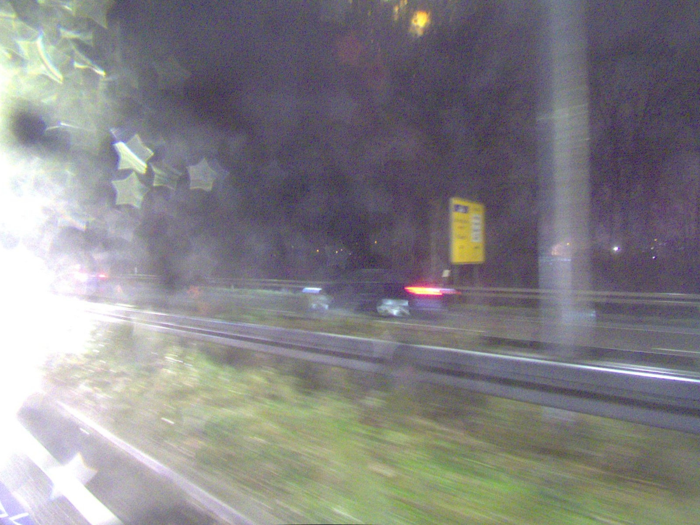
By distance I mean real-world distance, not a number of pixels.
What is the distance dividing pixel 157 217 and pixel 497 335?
204ft

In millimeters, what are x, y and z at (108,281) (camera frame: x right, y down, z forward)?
(-16221, 1219, 28562)

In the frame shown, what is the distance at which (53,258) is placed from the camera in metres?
53.3

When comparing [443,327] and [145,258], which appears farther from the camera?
[145,258]

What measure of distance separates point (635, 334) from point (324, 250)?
29179mm

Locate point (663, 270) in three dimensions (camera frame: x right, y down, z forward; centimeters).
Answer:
(983, 25, 1418)

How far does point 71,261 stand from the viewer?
54201mm

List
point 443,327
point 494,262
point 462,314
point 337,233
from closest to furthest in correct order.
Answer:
point 443,327 → point 462,314 → point 494,262 → point 337,233

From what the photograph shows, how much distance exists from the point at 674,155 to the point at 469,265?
1050 inches

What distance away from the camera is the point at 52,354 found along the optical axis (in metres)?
7.89

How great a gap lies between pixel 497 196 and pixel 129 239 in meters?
30.8

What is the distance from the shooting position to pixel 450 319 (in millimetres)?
11222

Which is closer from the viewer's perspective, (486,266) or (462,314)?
(462,314)

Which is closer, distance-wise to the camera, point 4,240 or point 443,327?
point 443,327

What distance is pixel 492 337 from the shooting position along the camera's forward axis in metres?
8.74

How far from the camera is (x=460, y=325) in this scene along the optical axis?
10903 millimetres

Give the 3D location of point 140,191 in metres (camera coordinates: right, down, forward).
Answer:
(-37.11, -12.21, 75.65)

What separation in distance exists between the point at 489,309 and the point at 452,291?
318 cm

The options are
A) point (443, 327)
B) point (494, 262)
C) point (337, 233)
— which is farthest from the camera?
point (337, 233)

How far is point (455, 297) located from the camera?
11.1 meters

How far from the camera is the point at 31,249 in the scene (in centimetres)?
7387

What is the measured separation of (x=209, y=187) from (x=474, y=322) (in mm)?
53134

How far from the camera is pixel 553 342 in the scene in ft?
27.2
